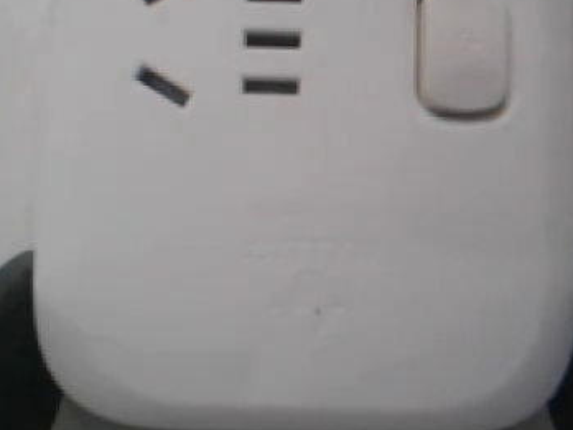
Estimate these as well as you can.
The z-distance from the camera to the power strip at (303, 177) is 10.2 centimetres.
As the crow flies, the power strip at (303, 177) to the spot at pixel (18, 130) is 5.5 centimetres.
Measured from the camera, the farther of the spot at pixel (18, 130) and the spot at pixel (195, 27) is the spot at pixel (18, 130).
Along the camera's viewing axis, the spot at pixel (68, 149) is 10.2 centimetres out.
